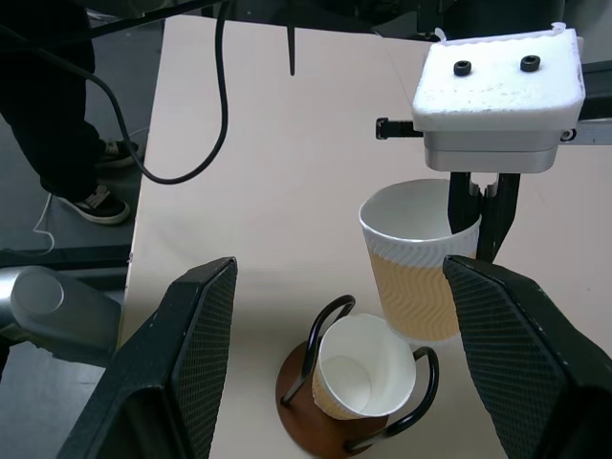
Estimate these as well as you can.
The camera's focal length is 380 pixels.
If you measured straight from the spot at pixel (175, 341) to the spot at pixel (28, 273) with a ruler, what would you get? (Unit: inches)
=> 18.8
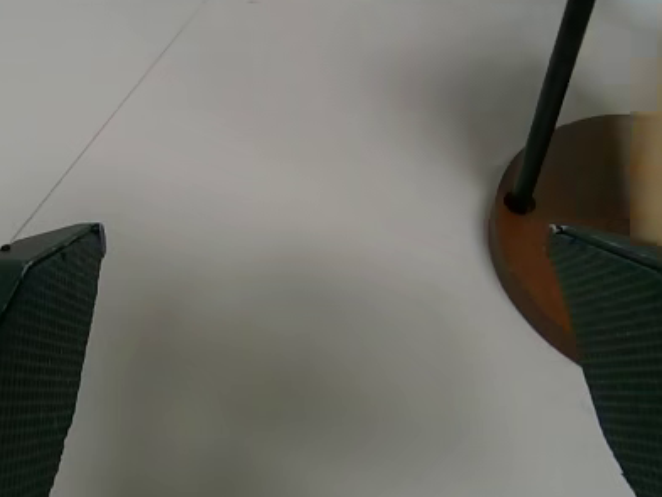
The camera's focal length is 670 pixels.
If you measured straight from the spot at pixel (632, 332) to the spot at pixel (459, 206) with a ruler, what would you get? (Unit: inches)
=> 6.0
